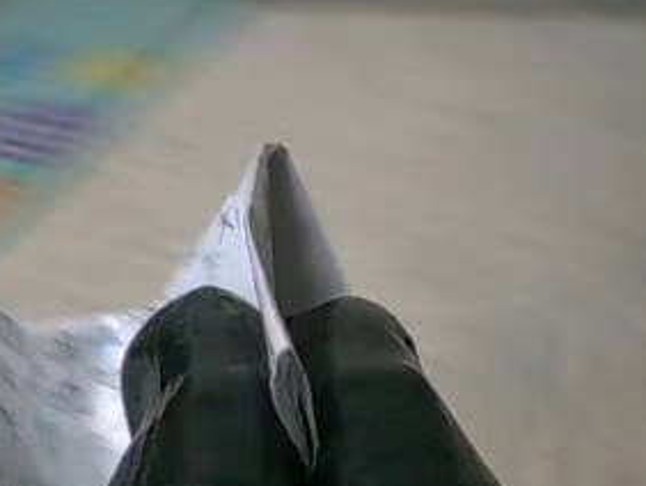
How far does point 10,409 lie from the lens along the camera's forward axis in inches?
3.95

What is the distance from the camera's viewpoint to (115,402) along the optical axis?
124 millimetres

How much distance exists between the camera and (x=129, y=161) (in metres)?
0.92

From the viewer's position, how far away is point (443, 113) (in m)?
0.96

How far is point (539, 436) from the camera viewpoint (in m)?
0.59

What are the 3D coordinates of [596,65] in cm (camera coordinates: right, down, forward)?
(27.7, -18.1, 102.5)

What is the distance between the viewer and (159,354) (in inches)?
3.42

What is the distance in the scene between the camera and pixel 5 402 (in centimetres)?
10.1

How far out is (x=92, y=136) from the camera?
0.97 meters

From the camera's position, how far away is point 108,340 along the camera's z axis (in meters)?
0.13
